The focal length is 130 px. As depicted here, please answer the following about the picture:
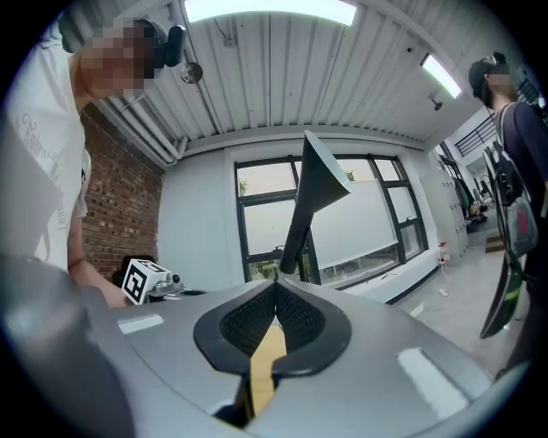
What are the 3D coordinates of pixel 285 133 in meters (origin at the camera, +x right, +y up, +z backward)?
(0.152, 1.210, -1.723)

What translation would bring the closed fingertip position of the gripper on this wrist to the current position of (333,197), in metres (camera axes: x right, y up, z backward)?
(0.110, 0.087, -0.112)

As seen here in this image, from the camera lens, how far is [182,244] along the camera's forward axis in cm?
144.3

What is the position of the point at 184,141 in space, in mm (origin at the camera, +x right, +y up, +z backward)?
(-1357, 1117, -1557)

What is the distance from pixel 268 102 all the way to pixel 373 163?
87.35 inches

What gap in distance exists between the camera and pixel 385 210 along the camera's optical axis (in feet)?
6.41

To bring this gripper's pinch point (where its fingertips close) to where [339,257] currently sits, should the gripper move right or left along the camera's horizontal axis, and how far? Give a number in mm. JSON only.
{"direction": "right", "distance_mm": 944}

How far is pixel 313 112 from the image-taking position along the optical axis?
157.9 cm

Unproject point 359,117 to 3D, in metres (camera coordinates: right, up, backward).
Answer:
(1.406, 1.652, -1.640)

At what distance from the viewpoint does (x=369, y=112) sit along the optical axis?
1511mm

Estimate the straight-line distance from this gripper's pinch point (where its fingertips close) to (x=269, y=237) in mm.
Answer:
1676

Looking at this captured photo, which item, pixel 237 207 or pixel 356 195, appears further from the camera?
pixel 356 195

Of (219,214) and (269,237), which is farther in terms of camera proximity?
(269,237)

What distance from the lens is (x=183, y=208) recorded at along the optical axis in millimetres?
1557

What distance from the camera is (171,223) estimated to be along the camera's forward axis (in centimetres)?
149.9

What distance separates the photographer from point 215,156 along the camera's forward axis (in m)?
1.77

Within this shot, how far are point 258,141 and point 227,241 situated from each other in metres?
1.50

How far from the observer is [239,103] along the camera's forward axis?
1311 millimetres

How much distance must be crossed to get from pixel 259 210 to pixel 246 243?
0.51 m

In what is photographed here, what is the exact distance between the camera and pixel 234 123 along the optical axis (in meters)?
1.58

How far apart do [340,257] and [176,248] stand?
2255mm

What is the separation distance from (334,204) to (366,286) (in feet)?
4.26

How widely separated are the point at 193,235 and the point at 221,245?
411 mm

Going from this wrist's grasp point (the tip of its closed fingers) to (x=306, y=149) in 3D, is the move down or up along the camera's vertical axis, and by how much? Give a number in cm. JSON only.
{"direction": "up", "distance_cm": 16.9}

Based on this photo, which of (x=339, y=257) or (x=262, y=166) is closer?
(x=339, y=257)
